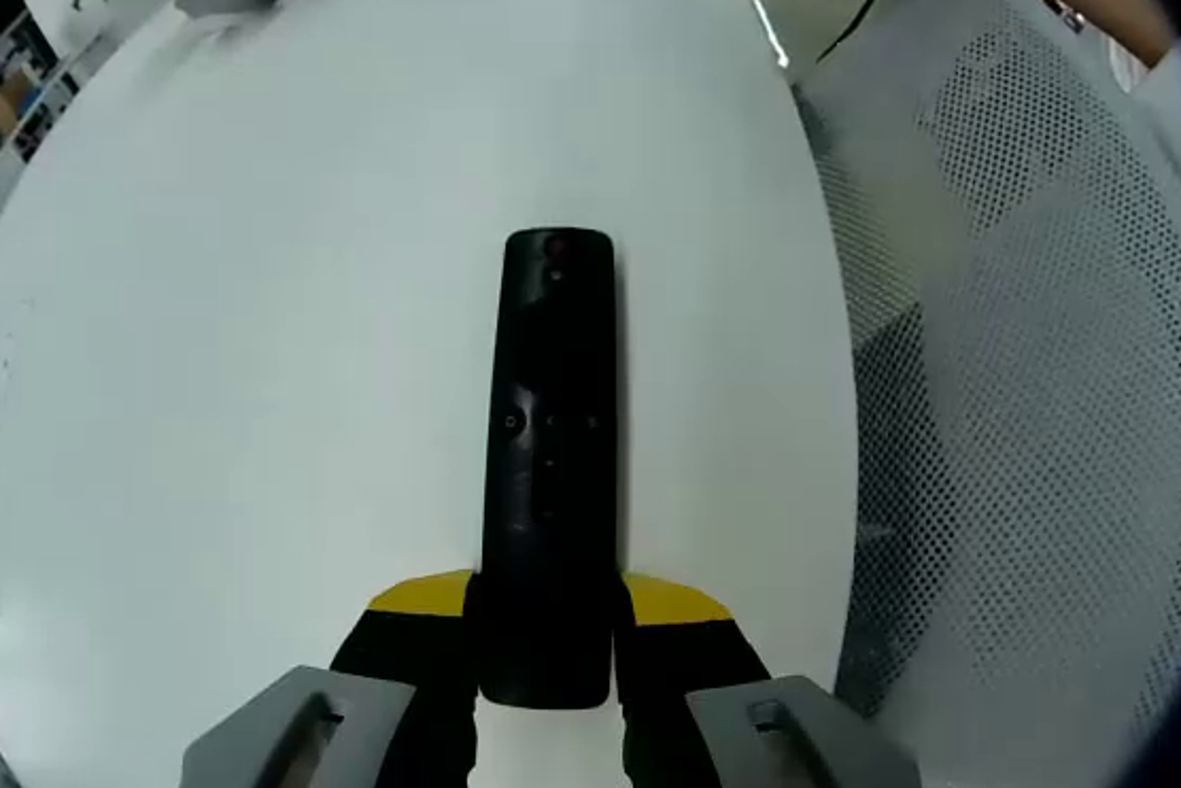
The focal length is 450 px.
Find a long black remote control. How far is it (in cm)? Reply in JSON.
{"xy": [546, 580], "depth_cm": 10.4}
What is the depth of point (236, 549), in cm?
12.8
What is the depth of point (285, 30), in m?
0.261
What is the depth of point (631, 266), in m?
0.164
